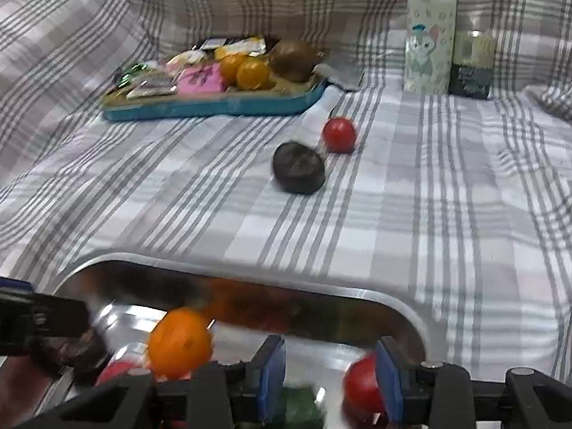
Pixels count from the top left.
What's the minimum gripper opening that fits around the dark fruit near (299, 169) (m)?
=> 0.042 meters.
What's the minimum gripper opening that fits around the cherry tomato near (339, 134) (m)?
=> 0.032 meters.
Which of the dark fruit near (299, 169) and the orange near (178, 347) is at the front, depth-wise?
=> The orange.
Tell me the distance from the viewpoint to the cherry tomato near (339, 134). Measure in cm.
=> 37.7 centimeters.
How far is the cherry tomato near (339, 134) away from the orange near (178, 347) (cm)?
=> 24.9 centimeters.
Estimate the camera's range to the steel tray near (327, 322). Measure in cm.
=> 24.1 centimeters.
